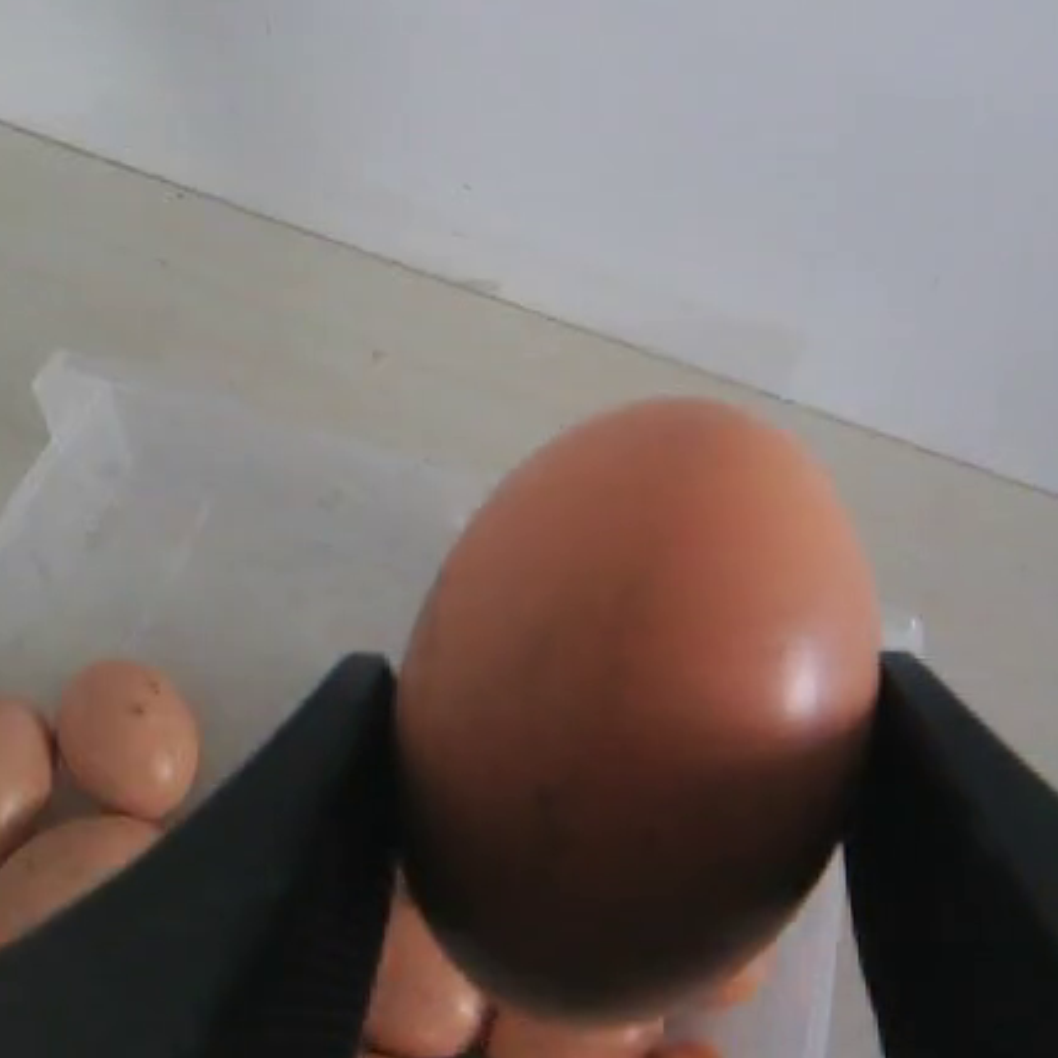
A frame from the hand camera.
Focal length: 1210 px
To grasp the smooth tan-brown oval egg at (127,726), the gripper must open about 0.050 m.
The width across the brown egg at (642,676) works out to 0.039 m.
From where the picture was taken, the brown egg at (642,676) is about 0.091 m away.
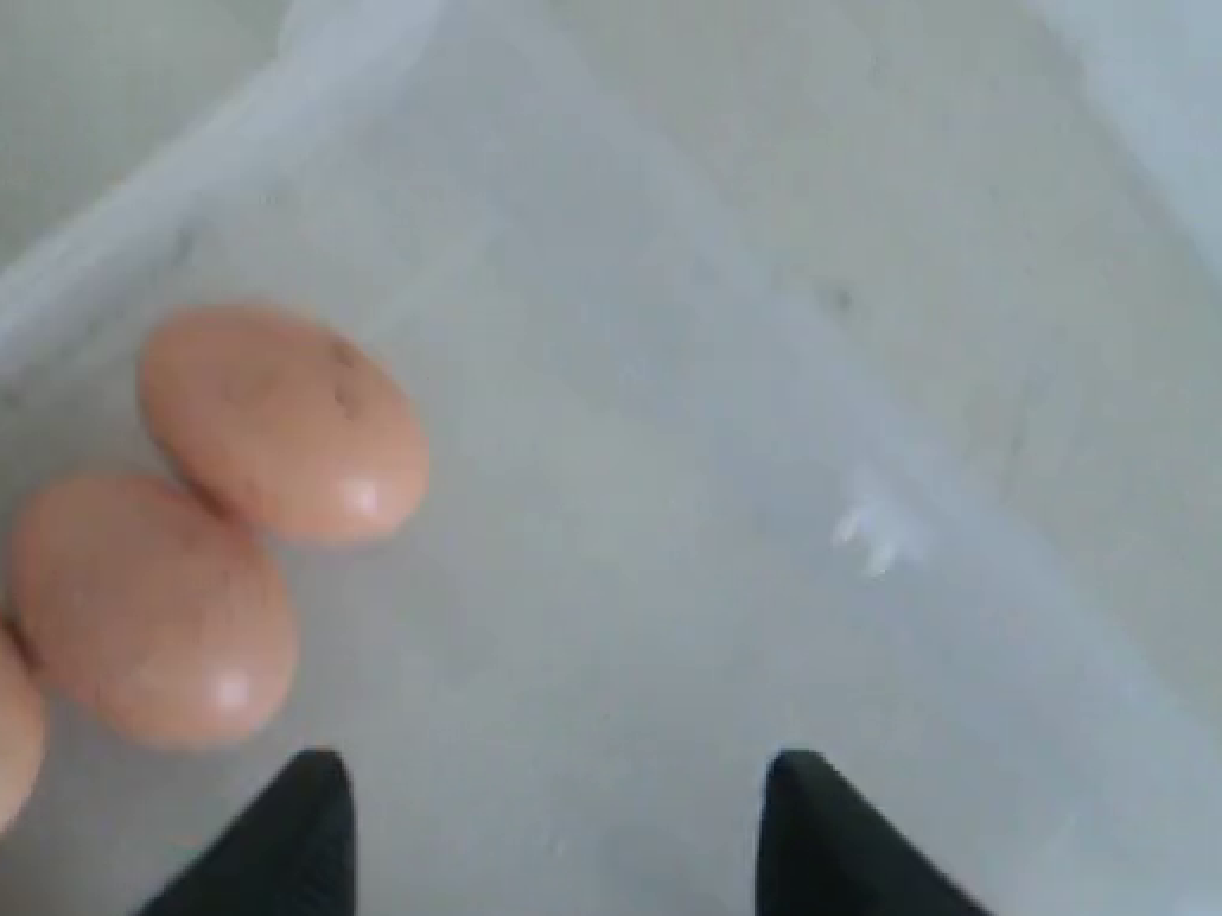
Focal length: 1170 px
From where the picture was taken, the brown egg at (274,414) is about 0.208 m away.
